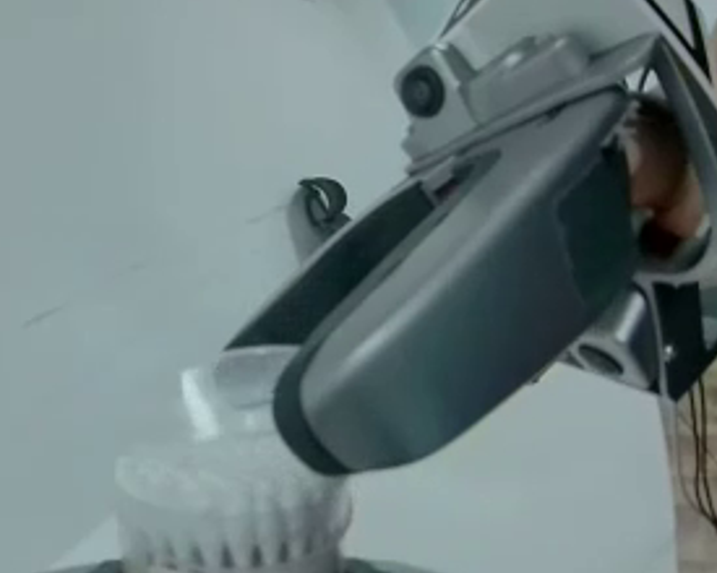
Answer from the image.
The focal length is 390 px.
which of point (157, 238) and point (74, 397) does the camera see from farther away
point (157, 238)

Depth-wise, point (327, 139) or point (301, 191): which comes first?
point (301, 191)

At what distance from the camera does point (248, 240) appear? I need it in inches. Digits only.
45.5

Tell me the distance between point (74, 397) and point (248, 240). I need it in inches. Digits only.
27.2

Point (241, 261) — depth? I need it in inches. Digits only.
43.6

